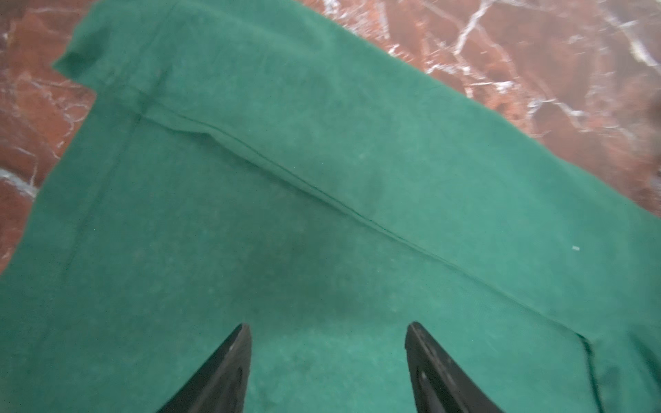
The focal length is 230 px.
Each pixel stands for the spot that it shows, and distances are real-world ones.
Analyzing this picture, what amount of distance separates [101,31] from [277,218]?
14.5cm

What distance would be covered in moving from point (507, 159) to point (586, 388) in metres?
0.181

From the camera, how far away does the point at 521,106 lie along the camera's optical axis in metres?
0.215

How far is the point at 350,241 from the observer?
0.155m

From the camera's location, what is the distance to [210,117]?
0.144 meters

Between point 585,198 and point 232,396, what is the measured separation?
0.313 metres

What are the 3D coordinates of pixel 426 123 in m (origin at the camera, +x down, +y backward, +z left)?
(-0.061, -0.184, -0.077)

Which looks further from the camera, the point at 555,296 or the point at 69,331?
the point at 555,296

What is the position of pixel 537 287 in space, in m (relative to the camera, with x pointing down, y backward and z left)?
(0.062, -0.186, -0.167)

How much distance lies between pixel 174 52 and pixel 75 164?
0.081m

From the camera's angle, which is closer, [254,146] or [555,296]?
[254,146]

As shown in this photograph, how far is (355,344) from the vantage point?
0.478 feet

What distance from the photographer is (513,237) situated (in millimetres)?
188

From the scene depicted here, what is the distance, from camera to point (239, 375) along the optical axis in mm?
83

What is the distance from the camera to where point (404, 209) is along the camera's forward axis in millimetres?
168

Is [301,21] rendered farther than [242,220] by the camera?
Yes

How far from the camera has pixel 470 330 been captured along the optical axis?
0.167m

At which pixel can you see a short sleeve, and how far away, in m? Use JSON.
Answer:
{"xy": [71, 60], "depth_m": 0.131}
